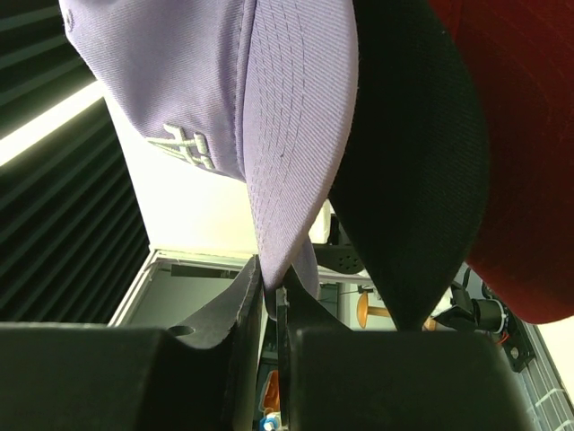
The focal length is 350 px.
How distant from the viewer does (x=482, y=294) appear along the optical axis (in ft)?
2.46

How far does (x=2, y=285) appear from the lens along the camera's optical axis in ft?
6.12

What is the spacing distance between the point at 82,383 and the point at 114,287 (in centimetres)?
311.8

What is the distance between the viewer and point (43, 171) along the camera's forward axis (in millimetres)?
2009

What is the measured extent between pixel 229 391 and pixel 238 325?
15 mm

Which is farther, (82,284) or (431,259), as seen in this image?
(82,284)

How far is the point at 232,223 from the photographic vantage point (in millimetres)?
1038

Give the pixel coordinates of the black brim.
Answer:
(413, 180)

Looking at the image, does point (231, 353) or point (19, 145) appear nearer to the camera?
point (231, 353)

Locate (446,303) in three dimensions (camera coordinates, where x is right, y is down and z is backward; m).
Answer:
(0.303, 0.157, -0.666)

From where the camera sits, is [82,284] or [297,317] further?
[82,284]

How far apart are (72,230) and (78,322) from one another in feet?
2.17

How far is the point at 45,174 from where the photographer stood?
207.0 centimetres

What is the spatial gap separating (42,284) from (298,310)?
2.52 meters

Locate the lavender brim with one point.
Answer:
(296,135)

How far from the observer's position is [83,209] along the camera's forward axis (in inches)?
93.93

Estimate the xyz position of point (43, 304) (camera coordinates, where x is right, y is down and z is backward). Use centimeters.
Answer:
(-150.8, 51.9, -214.8)

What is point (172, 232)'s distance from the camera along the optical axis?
1.10m

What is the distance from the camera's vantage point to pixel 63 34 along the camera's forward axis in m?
2.04
